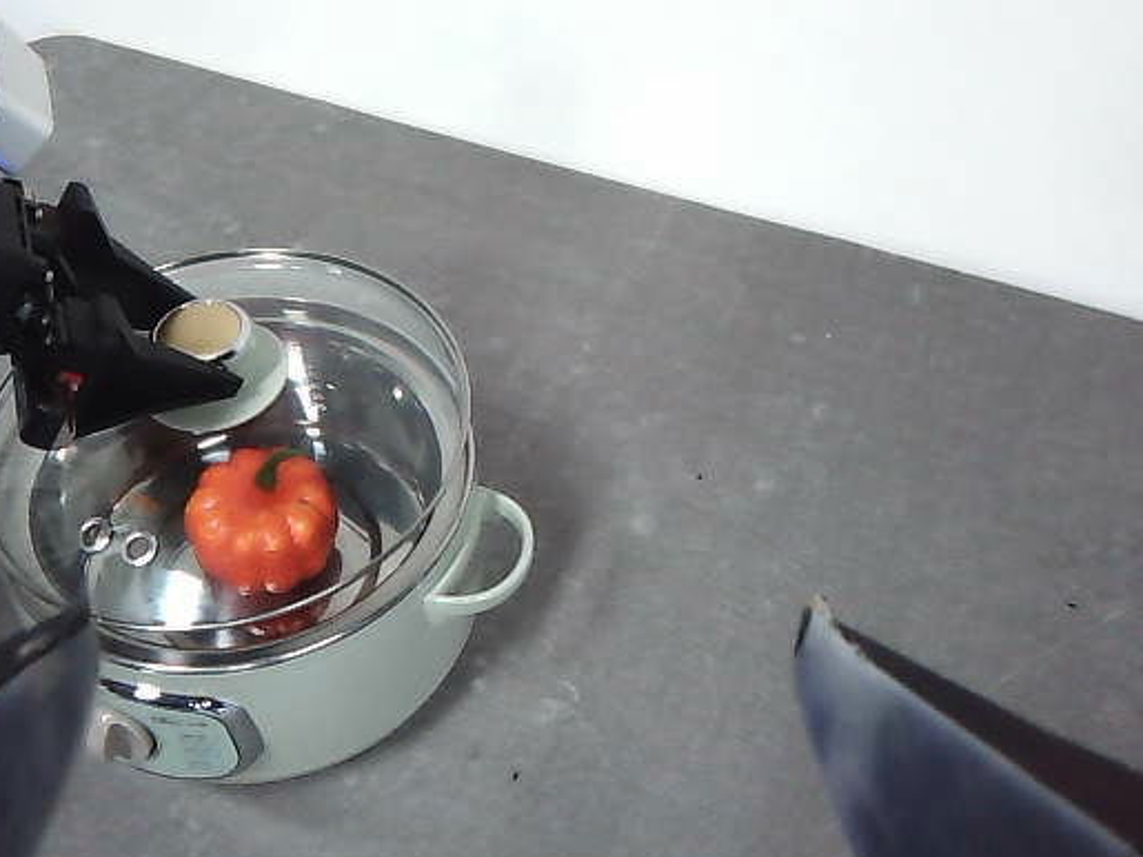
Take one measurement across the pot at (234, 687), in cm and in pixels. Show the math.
Actual size ≈ 21.4 cm
Edges: (61, 610), (470, 405)
Size in pixels = sqrt((470 - 61)^2 + (610 - 405)^2) = 457 px
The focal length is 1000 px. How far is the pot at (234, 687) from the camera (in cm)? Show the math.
Distance = focal length * actual size / size in pixels = 1000 * 21.4 / 457 = 46.8 cm
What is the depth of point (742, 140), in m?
0.807
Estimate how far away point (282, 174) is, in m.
0.881
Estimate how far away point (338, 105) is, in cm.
95.7
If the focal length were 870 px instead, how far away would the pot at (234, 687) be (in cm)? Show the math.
Distance = focal length * actual size / size in pixels = 870 * 21.4 / 457 = 40.7 cm
